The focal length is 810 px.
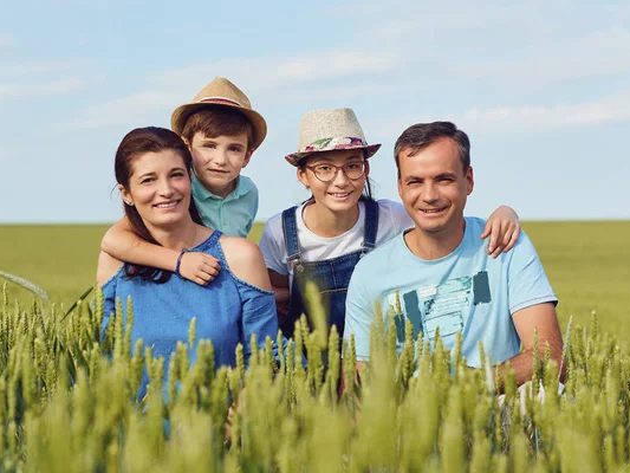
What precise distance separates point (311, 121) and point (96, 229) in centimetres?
2922

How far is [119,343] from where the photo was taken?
1799 mm

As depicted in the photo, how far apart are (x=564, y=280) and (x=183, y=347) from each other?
12605 mm

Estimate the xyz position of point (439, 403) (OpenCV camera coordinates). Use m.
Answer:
(0.24, 0.32, 1.58)

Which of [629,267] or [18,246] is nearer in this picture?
[629,267]

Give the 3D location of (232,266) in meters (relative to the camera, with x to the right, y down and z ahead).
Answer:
(-0.32, 0.12, 3.12)

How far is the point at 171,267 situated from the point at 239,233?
2.73ft

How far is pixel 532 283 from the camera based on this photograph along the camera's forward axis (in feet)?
9.82

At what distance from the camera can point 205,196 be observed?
3.80m

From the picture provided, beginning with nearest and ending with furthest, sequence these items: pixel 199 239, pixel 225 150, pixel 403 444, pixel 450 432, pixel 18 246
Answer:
1. pixel 450 432
2. pixel 403 444
3. pixel 199 239
4. pixel 225 150
5. pixel 18 246

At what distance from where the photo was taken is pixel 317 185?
145 inches

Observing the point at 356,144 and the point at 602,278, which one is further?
the point at 602,278

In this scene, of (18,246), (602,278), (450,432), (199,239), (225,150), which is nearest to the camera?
(450,432)

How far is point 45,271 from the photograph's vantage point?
1392 centimetres

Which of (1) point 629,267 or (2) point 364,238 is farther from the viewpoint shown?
(1) point 629,267

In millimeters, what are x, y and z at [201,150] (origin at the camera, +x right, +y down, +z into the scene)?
(-534, -403, 3820)

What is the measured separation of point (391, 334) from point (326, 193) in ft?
6.71

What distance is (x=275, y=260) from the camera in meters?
4.00

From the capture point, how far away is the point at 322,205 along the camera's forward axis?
12.5ft

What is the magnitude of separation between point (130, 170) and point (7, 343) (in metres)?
0.82

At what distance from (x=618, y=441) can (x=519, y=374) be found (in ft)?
3.54

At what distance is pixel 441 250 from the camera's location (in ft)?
10.3

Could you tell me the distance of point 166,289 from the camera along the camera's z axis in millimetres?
3161
